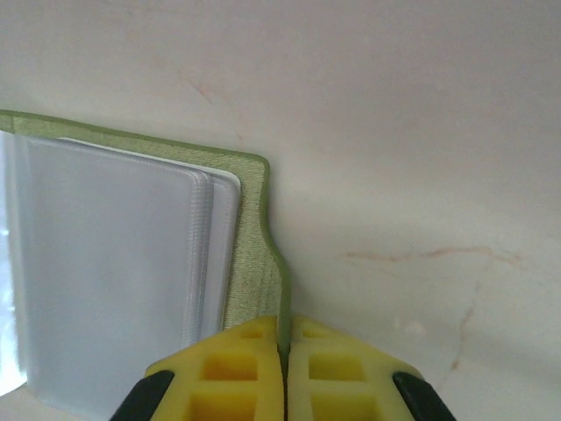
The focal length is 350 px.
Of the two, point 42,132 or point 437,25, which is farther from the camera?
point 42,132

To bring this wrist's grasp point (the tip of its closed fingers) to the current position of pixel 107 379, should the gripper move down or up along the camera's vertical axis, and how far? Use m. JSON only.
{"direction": "down", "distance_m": 0.030}

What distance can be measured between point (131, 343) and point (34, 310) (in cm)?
4.2

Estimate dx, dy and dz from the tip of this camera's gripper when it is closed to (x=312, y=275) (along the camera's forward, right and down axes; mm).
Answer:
(8, 9, -14)

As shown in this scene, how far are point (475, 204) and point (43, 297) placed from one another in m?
0.147

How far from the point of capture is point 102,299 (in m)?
0.119

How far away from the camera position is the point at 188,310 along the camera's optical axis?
4.33 inches

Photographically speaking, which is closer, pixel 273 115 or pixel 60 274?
pixel 273 115

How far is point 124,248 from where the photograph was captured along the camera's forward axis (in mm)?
111

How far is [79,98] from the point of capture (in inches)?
4.21

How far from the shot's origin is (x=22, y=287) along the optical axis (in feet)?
0.421

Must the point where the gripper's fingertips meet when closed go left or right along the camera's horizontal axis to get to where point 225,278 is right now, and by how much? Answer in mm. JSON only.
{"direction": "left", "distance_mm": 18}

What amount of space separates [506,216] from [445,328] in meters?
0.035

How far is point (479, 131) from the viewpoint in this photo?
3.25 inches

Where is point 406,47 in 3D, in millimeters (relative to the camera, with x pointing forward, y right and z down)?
(82, 31, -39)

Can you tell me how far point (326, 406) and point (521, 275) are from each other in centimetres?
6.4

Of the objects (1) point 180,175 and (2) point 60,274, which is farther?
(2) point 60,274

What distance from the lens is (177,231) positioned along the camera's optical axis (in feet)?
0.343

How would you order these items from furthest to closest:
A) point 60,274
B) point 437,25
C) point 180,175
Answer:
point 60,274
point 180,175
point 437,25

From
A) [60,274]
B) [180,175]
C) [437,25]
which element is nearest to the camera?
[437,25]

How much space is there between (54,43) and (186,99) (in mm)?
47

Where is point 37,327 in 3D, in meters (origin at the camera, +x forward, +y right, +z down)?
(0.131, -0.093, 0.045)

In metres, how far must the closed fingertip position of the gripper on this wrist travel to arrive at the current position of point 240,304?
0.019

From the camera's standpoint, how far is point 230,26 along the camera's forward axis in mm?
91

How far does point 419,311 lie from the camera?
0.318 feet

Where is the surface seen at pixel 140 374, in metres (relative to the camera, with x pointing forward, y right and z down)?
(0.124, -0.050, 0.059)

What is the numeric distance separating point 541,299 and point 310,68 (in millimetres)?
84
